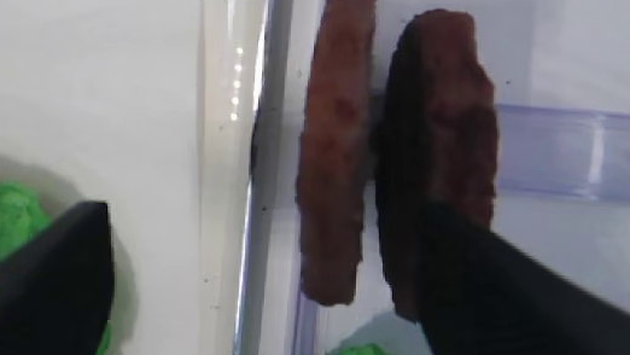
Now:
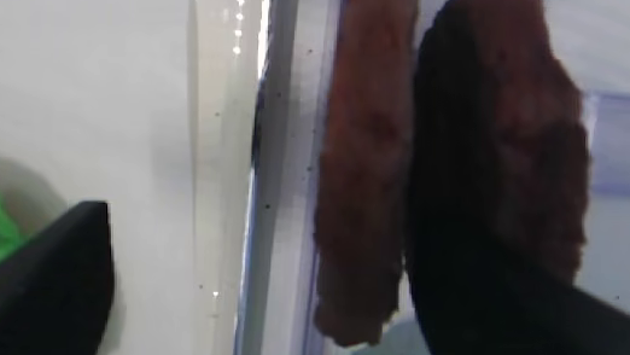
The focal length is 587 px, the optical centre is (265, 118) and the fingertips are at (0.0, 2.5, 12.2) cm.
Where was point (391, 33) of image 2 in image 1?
[353, 42]
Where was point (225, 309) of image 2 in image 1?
[227, 302]
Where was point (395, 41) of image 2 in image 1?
[356, 48]
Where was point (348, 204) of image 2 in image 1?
[319, 168]
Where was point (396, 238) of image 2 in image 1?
[356, 196]
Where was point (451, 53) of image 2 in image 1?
[407, 66]
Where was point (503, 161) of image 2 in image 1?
[436, 137]
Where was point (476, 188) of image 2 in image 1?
[419, 163]
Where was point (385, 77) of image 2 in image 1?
[348, 73]
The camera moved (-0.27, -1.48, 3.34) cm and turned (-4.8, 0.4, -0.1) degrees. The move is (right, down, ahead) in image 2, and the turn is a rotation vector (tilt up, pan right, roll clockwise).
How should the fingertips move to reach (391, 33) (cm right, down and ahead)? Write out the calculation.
Match in image 1: (353, 42)
Lens distortion: small
With the camera's turn undone = (353, 42) rotated by (4.8, -0.4, 0.1) degrees = (350, -8)
Parallax in x = 350 − 391 = -41 px
Pixels from centre = 350 − 265 = 85 px
Depth = (focal length × move right − pixels from centre × move ahead) / parallax = (587 × (-0.27) − 85 × 3.34) / (-41) = (-158.49 − 283.9) / (-41) = -442.39 / (-41) = 10.8 cm
Right of the camera = (x − centre x) × depth / focal length = (391 − 265) × 10.8 / 587 = 2.3 cm
Down from the camera = (y − centre y) × depth / focal length = (33 − 118) × 10.8 / 587 = -1.6 cm
From the fingertips = (right, down, depth) − fingertips = (2.3, -1.6, 10.8) − (0.0, 2.5, 12.2) = (2.3, -4.1, -1.4) cm
Between the fingers? no
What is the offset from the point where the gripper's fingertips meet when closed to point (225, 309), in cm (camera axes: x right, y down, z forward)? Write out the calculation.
Match in image 1: (227, 302)
Lens distortion: small
With the camera's turn undone = (227, 302) rotated by (4.8, -0.4, 0.1) degrees = (223, 249)
Parallax in y = 249 − 309 = -60 px
Pixels from centre = 249 − 118 = 131 px
Depth = (focal length × move down − pixels from centre × move ahead) / parallax = (587 × (-1.48) − 131 × 3.34) / (-60) = (-868.76 − 437.54) / (-60) = -1306.3 / (-60) = 21.8 cm
Right of the camera = (x − centre x) × depth / focal length = (225 − 265) × 21.8 / 587 = -1.5 cm
Down from the camera = (y − centre y) × depth / focal length = (309 − 118) × 21.8 / 587 = 7.1 cm
From the fingertips = (right, down, depth) − fingertips = (-1.5, 7.1, 21.8) − (0.0, 2.5, 12.2) = (-1.5, 4.6, 9.6) cm
Between the fingers? no
